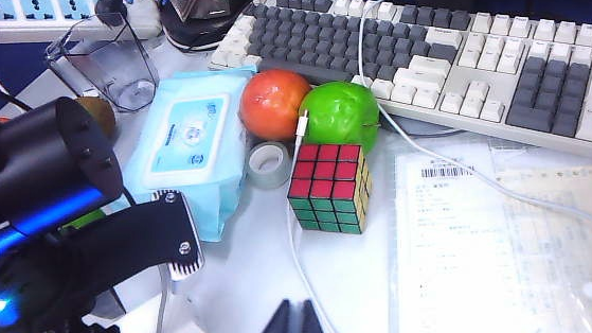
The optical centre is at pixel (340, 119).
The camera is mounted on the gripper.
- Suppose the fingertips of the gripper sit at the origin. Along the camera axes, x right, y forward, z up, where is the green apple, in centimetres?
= 1.1, 34.5, 4.6
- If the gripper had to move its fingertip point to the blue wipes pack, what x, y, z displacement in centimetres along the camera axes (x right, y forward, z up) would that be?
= -14.1, 39.1, 0.9
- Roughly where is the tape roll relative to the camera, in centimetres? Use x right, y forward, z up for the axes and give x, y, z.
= -7.4, 49.8, -4.6
